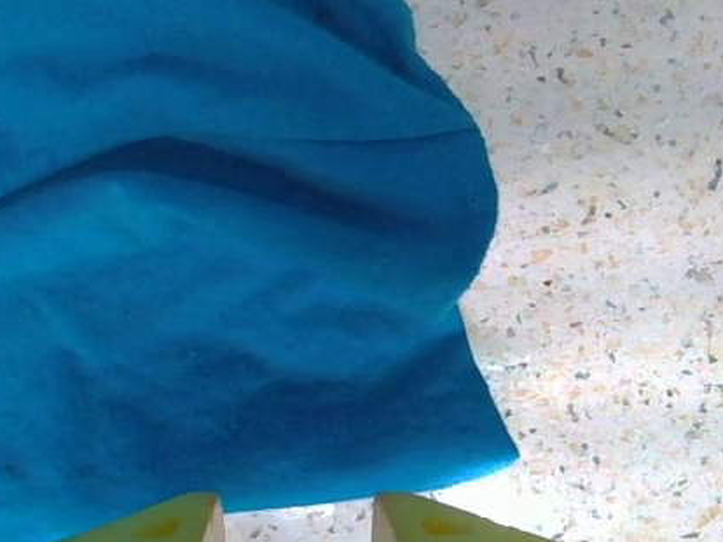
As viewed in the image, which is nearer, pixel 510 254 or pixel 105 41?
pixel 105 41

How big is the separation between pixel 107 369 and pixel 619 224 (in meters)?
0.13

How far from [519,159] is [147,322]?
0.331 ft

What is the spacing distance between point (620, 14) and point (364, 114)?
6.8cm

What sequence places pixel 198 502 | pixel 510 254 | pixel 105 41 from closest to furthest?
1. pixel 198 502
2. pixel 105 41
3. pixel 510 254

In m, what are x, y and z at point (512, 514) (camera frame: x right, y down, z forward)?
(0.041, 0.066, 0.191)

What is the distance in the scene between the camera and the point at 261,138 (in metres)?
0.16

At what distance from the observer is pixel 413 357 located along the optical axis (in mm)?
175

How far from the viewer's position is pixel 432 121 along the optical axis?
0.16m

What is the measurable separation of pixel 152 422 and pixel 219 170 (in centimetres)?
6.6

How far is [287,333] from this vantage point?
0.17 metres

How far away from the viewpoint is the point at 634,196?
7.04 inches

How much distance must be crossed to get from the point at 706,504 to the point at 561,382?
0.182ft

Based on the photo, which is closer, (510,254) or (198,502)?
(198,502)

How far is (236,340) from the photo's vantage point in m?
0.17

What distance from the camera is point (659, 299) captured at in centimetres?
18.5

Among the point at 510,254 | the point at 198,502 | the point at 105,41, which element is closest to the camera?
the point at 198,502

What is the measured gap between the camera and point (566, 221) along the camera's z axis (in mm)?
178

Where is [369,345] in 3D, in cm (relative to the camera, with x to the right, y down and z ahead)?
(0.2, 1.9, 17.3)

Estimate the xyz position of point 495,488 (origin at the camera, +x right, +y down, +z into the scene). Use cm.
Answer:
(3.6, 5.9, 18.9)

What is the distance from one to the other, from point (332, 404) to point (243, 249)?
0.149 ft

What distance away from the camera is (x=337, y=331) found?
17.2cm
